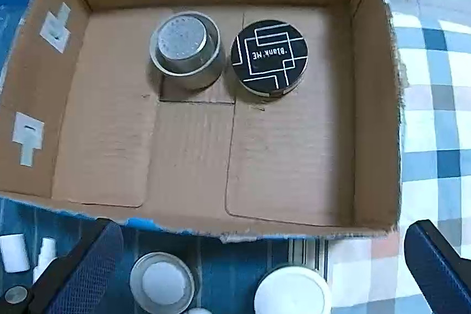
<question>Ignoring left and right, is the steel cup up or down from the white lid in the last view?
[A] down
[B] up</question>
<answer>[B]</answer>
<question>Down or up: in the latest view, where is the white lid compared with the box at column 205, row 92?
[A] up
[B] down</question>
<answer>[B]</answer>
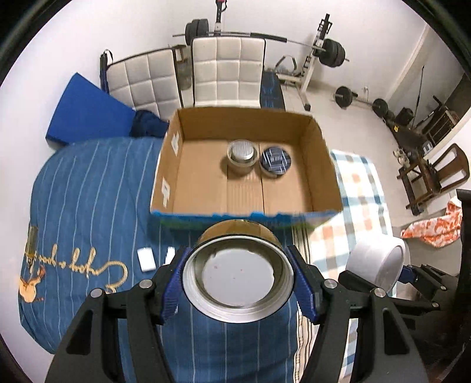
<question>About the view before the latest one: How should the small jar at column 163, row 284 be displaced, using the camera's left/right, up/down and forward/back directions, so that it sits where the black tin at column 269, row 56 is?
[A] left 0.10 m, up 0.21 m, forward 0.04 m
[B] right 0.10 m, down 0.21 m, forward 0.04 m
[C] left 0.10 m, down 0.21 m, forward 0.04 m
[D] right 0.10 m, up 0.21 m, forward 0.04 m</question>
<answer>[D]</answer>
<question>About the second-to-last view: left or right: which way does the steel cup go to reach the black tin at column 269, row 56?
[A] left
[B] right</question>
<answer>[B]</answer>
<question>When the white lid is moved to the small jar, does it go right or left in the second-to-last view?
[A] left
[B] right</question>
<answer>[A]</answer>
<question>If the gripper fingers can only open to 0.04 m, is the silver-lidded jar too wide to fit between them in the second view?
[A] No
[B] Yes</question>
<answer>[B]</answer>
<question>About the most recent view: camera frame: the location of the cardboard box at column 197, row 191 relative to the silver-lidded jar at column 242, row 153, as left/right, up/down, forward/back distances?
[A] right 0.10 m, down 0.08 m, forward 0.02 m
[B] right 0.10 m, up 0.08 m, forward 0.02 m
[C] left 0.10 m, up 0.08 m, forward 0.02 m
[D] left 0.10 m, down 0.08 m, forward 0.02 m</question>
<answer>[D]</answer>
